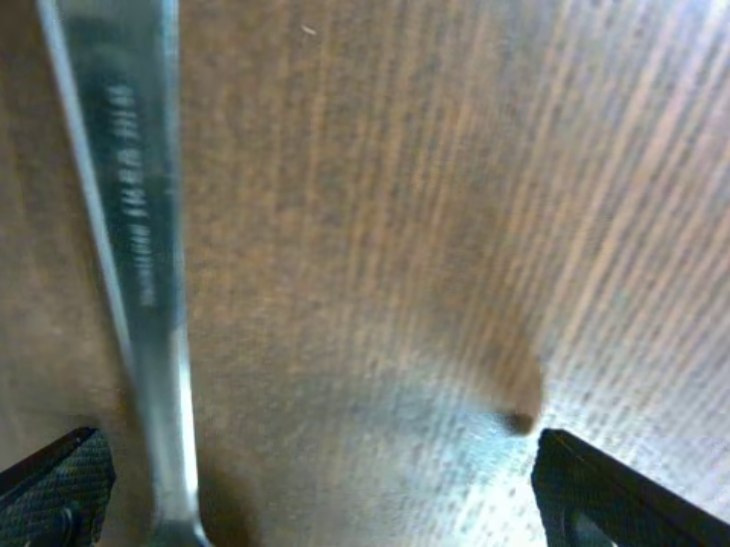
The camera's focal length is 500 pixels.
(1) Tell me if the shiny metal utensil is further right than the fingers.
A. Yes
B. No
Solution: B.
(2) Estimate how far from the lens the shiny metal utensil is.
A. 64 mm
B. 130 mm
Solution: A.
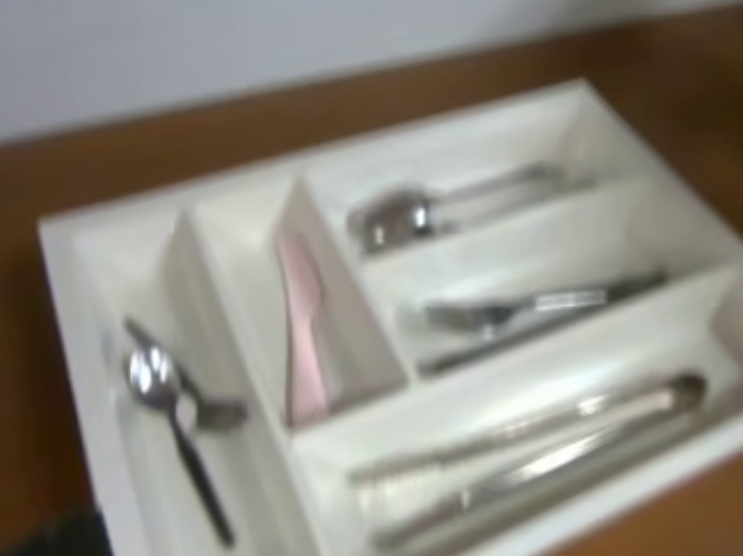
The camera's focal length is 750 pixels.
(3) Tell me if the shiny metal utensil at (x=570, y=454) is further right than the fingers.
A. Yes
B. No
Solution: A.
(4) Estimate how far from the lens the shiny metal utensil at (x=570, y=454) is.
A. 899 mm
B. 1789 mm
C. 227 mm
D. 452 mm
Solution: D.
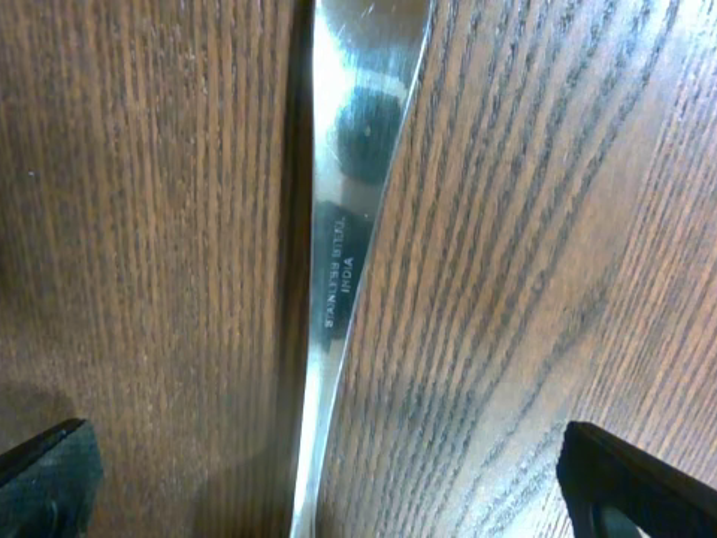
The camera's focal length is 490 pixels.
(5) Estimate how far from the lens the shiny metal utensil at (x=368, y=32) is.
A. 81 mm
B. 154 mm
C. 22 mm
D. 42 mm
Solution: A.
